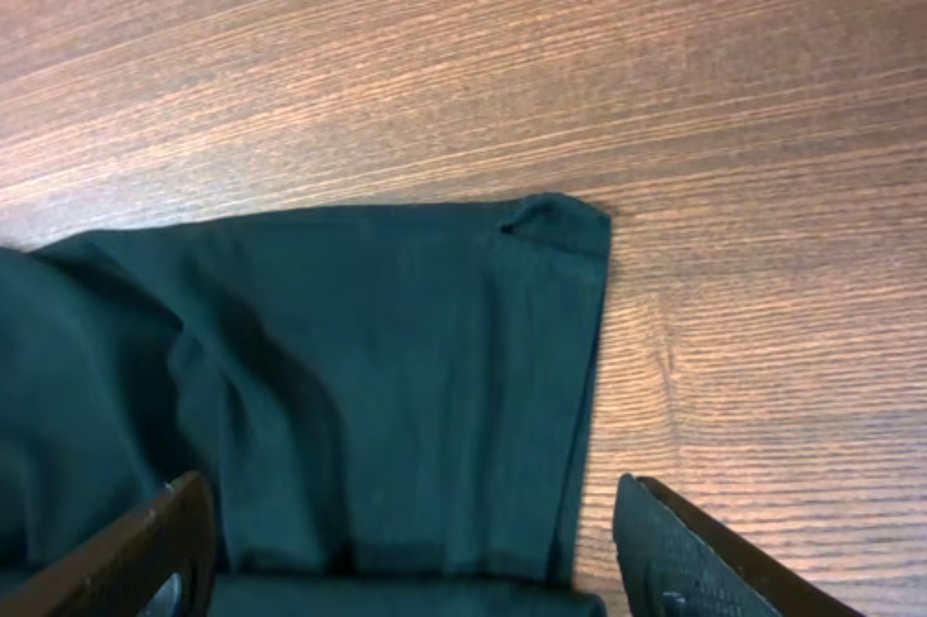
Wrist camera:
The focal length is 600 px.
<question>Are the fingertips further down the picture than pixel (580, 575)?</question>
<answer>No</answer>
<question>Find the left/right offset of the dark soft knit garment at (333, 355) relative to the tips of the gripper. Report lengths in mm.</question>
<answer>42 millimetres to the left</answer>
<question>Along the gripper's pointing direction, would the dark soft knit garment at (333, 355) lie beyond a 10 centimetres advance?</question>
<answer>Yes</answer>
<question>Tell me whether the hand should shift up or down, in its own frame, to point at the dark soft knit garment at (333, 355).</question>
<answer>Down</answer>
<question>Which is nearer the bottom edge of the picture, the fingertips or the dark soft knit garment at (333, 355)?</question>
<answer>The fingertips</answer>
